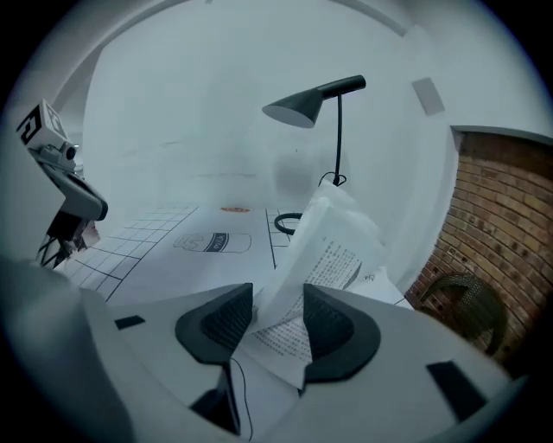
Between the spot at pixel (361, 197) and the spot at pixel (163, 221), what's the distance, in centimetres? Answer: About 87.3 cm
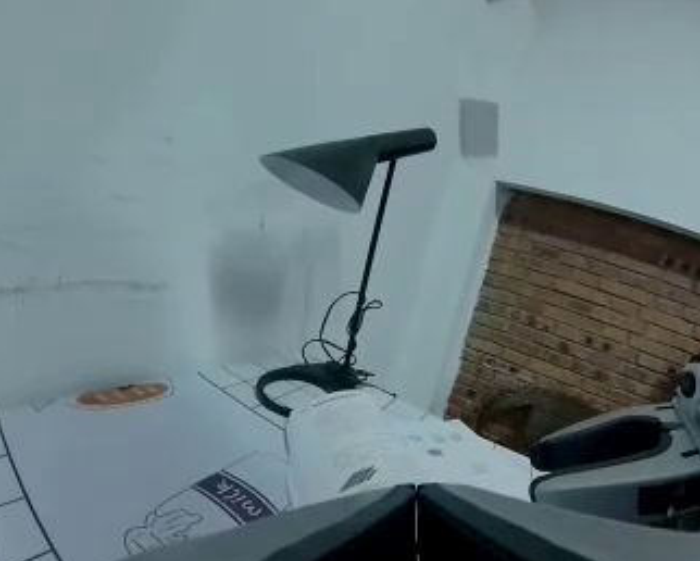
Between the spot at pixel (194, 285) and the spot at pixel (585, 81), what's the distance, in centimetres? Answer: About 146.8 cm
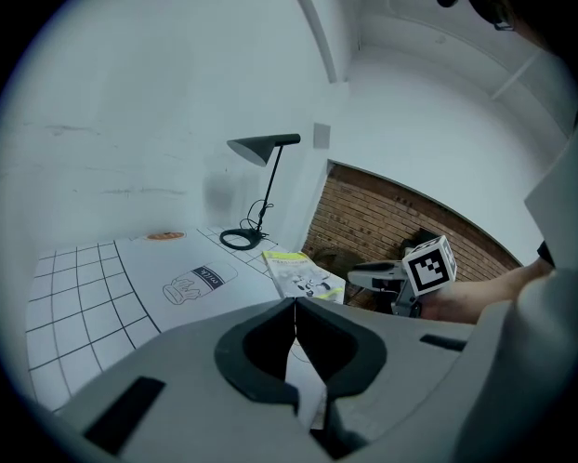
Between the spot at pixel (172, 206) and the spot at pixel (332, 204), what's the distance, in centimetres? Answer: About 132.1 cm
